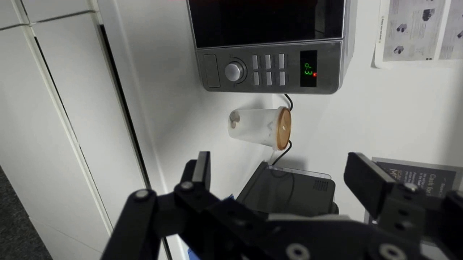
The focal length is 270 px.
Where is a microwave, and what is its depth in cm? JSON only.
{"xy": [267, 25], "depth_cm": 37.8}
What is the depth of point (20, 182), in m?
0.78
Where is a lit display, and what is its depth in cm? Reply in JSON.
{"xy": [308, 68], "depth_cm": 37.5}
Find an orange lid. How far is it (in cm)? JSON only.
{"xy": [284, 128], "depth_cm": 56.9}
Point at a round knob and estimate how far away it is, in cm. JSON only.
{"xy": [234, 72], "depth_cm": 42.1}
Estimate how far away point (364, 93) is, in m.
0.73
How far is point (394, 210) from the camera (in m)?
0.10
